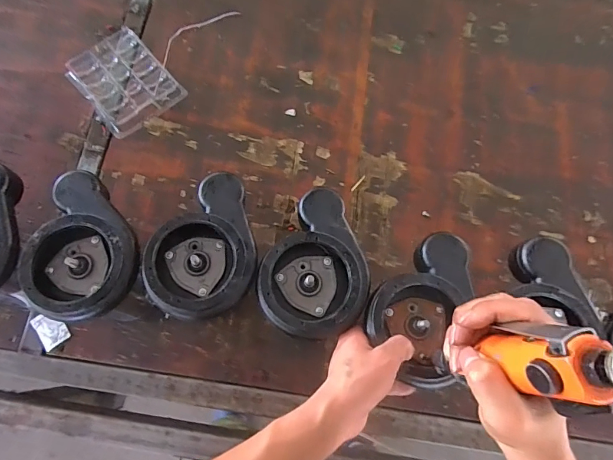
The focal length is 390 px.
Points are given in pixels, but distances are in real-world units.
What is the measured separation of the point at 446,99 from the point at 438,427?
0.55 m

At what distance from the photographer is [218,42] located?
2.418 ft

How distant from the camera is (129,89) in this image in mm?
671

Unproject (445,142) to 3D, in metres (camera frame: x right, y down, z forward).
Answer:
(0.245, -0.155, 0.708)

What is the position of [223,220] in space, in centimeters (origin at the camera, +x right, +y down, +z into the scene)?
(-9.5, -1.1, 44.0)

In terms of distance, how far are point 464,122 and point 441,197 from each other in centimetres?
15.2

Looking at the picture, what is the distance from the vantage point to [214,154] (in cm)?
66.9

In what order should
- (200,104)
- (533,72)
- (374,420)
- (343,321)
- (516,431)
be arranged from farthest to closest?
1. (533,72)
2. (200,104)
3. (374,420)
4. (343,321)
5. (516,431)

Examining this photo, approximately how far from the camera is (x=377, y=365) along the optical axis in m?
0.37

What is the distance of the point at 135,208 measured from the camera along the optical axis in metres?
0.63

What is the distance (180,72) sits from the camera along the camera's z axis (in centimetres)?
70.1

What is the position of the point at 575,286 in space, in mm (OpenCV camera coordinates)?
(293, 62, 447)

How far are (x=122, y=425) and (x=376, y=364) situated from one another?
15.23 inches

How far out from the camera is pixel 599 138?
712 mm

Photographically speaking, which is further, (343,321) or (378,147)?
(378,147)

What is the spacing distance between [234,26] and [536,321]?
2.393 feet

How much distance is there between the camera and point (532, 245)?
0.46m

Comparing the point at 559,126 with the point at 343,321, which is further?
the point at 559,126

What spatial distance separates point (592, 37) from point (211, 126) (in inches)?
29.50

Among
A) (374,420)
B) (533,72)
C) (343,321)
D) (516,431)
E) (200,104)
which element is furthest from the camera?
(533,72)

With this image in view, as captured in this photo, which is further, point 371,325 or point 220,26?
point 220,26

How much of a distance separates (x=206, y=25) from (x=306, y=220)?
528mm

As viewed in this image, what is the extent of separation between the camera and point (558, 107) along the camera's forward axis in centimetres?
75.2
